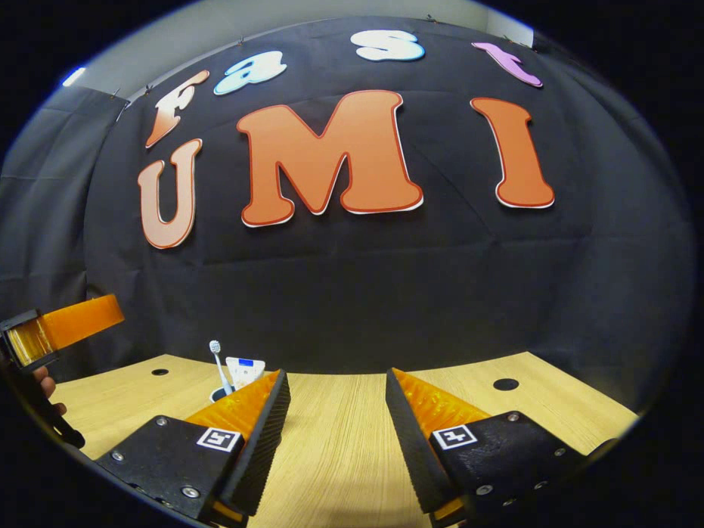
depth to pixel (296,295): 48cm
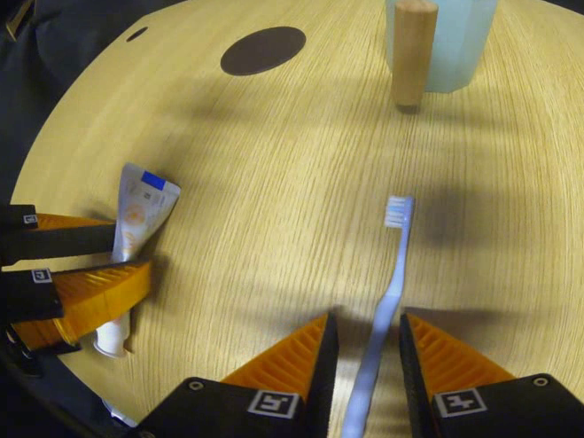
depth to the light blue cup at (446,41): 13cm
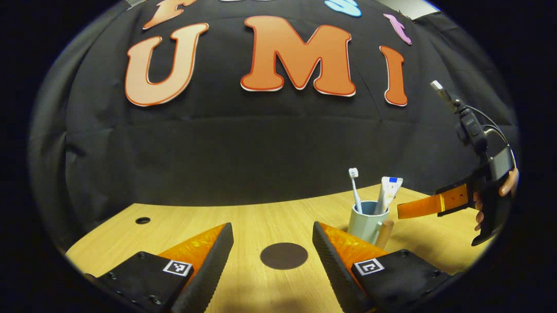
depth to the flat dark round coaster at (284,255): 31cm
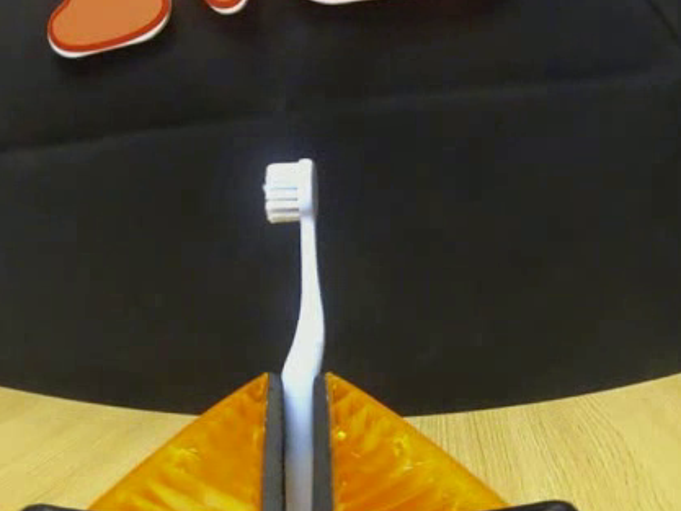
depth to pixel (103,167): 42cm
